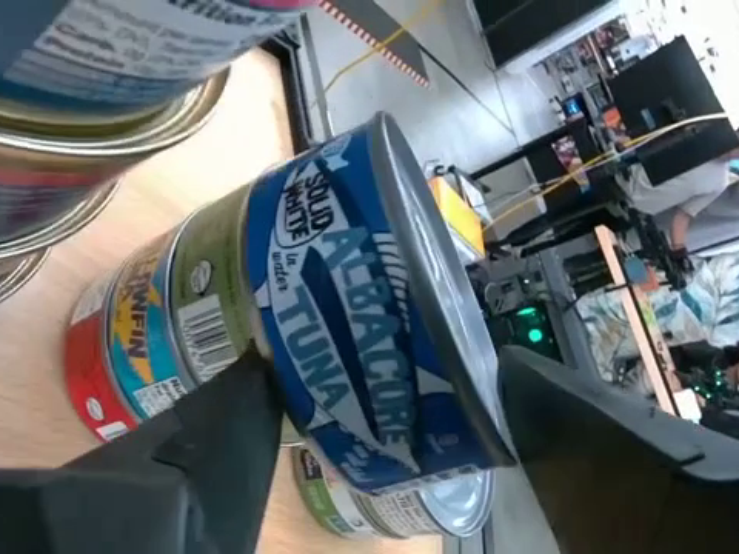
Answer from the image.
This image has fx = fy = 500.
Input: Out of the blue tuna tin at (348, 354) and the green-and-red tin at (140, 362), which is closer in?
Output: blue tuna tin
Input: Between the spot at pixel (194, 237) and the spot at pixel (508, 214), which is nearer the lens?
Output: spot at pixel (194, 237)
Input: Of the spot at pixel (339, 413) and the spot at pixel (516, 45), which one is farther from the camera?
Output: spot at pixel (516, 45)
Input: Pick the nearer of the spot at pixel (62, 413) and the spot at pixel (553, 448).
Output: spot at pixel (553, 448)
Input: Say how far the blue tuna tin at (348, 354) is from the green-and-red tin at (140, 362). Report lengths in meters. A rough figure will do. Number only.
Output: 0.08
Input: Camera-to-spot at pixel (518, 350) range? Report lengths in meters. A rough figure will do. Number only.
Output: 0.10
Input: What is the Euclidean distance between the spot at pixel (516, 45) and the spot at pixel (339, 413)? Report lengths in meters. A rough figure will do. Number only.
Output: 5.23
